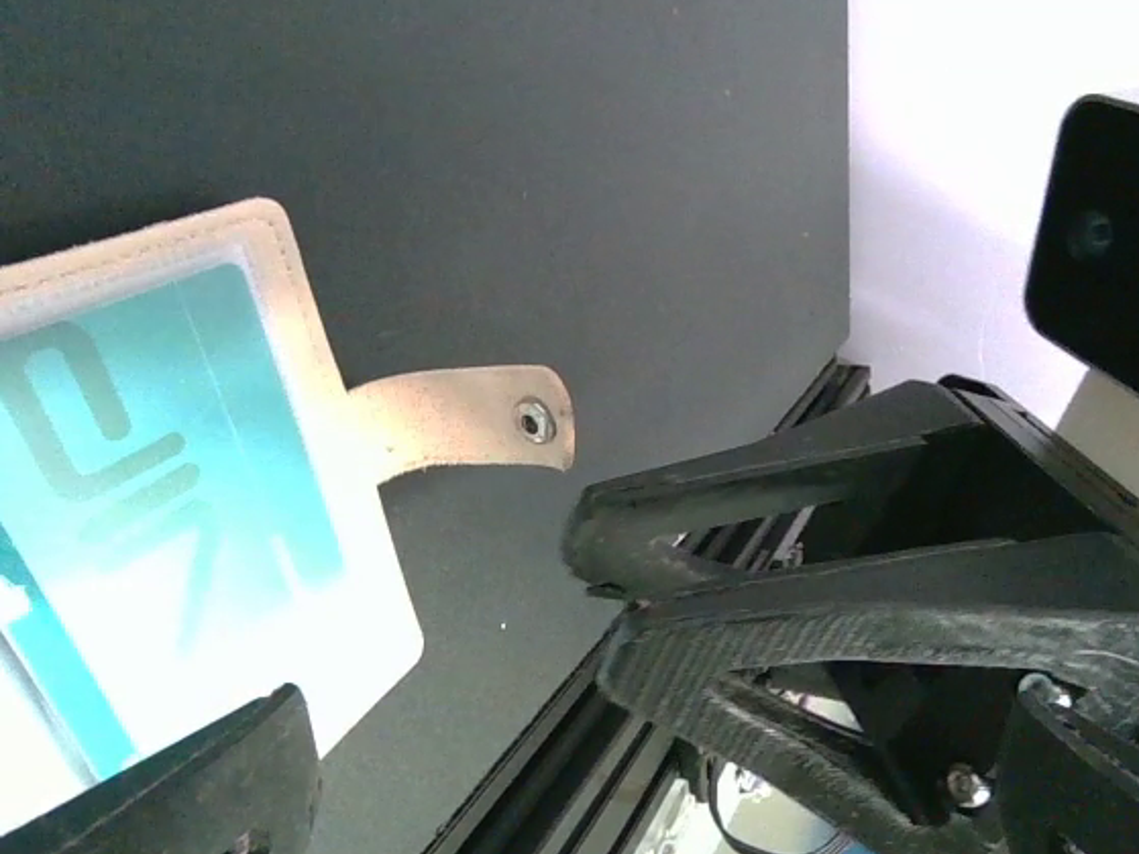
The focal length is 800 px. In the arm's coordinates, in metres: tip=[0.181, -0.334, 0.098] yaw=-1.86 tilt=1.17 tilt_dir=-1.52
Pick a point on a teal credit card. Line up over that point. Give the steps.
Teal credit card: at (166, 516)
Where the gripper would land: (193, 640)
Gap right in the image: about -0.003 m
Gap up in the image: about 0.021 m
Image right, in the arm's axes = (cos(yaw), sin(yaw)) = (cos(-1.86), sin(-1.86)) = (-0.285, -0.958)
Image up, in the arm's axes = (-sin(yaw), cos(yaw)) = (0.958, -0.285)
Move = gap right * image right + gap up * image up = -0.003 * (-0.285, -0.958) + 0.021 * (0.958, -0.285) = (0.021, -0.003) m
New position = tip + move = (0.181, -0.334) + (0.021, -0.003) = (0.202, -0.337) m
Length of the move = sqrt(0.021^2 + (-0.003)^2) = 0.021 m
Already lined up (within 0.02 m)? 0.021 >= 0.02, so no
